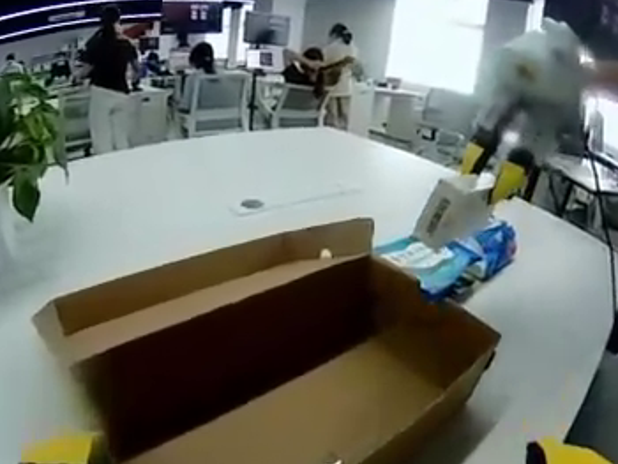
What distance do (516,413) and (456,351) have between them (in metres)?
0.099

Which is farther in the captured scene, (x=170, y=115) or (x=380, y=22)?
(x=380, y=22)

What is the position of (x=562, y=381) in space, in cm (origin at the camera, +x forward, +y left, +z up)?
(32.6, -28.9, -16.3)

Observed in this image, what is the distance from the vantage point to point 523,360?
359 millimetres

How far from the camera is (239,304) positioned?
0.279 metres

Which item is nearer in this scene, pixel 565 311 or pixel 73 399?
pixel 73 399

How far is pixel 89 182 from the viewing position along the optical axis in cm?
75.6

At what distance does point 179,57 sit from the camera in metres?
2.835

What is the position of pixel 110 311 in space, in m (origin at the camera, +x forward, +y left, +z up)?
(0.349, 0.211, -0.079)

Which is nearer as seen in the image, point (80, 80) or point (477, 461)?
point (477, 461)

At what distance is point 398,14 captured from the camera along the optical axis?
4811mm

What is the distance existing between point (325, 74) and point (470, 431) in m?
3.034

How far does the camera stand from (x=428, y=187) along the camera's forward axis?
2.877 ft

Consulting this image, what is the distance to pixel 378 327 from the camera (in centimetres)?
37.1

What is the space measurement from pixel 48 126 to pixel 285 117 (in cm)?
273.5

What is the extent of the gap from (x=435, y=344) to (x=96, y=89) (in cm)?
284.6

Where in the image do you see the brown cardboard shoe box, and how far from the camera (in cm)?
[271, 394], 30.2 cm

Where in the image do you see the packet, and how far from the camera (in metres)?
(456, 210), 0.299 metres

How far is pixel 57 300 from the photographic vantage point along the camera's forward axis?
0.315 meters
